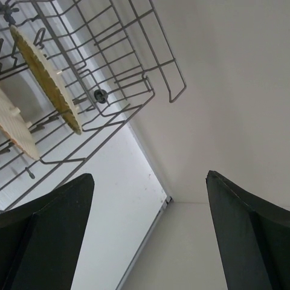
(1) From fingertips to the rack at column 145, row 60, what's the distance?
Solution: about 41.9cm
